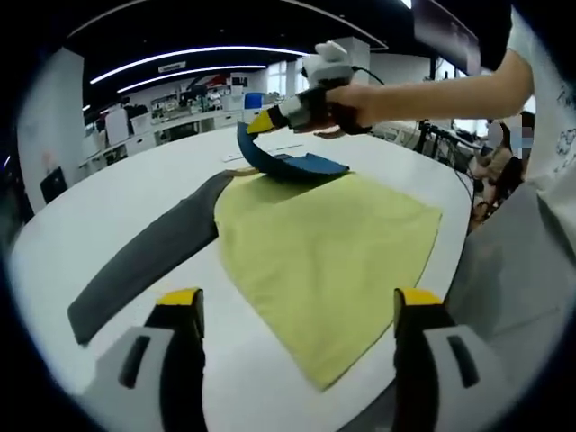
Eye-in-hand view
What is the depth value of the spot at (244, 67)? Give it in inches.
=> Roughly 197.8 in
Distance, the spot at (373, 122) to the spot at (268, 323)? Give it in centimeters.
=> Roughly 29.0 cm
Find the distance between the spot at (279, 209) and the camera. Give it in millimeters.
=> Roughly 312 mm
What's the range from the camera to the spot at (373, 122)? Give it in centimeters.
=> Roughly 24.4 cm
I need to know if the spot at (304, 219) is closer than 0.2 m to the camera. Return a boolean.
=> False
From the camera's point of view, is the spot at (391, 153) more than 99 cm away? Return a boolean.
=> False
